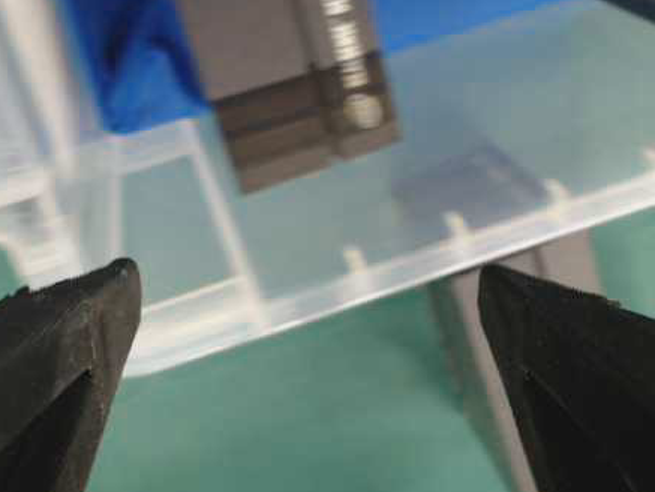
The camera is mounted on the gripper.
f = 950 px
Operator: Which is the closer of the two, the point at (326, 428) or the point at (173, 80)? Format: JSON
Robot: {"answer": "point at (173, 80)"}
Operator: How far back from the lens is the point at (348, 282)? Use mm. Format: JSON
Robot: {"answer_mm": 263}
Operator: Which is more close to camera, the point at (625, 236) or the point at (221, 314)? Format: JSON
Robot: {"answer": "point at (221, 314)"}
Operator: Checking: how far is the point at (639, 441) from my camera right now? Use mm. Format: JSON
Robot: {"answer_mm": 102}
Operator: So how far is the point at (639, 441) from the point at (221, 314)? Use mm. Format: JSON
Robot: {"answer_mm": 170}
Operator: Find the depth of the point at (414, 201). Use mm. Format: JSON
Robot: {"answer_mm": 290}
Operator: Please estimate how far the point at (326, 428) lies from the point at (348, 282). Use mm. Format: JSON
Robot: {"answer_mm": 242}
